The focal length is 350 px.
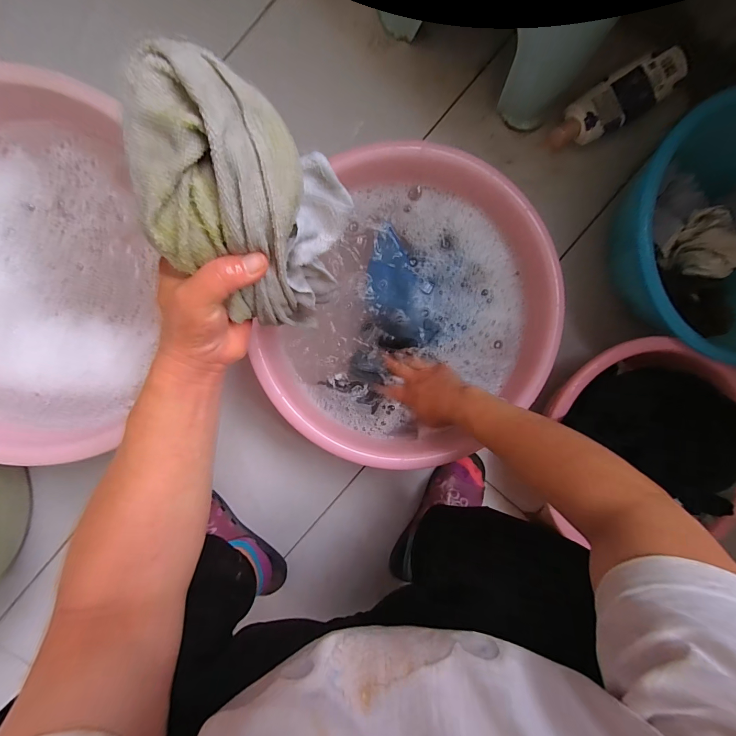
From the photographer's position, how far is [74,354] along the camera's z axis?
42.8cm

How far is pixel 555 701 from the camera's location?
0.191 m

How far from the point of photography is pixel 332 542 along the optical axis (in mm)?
600

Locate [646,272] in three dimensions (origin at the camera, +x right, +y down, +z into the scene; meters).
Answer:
(0.379, -0.130, 0.470)

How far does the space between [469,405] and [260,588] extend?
17.04 inches

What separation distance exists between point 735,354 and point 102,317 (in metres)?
0.928

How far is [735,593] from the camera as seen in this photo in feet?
0.637

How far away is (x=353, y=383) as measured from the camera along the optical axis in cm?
50.0

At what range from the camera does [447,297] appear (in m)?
0.486

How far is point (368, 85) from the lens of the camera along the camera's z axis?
535 millimetres

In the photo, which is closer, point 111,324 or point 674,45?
point 111,324

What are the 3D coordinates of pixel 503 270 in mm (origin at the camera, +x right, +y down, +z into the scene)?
(189, -137, 483)

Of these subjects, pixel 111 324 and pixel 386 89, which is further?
pixel 386 89

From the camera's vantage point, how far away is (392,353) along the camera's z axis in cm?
50.3

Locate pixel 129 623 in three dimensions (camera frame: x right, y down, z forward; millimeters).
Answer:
(-167, 179, 242)

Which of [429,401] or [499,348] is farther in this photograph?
[499,348]

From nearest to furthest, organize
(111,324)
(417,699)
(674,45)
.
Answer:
(417,699) < (111,324) < (674,45)

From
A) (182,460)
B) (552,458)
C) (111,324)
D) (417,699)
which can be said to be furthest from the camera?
(111,324)

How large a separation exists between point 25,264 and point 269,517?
0.481 metres

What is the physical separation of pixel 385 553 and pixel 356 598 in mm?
95

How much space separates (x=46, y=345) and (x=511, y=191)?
1.977 ft

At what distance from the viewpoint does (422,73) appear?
0.536m

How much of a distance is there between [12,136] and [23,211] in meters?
0.082
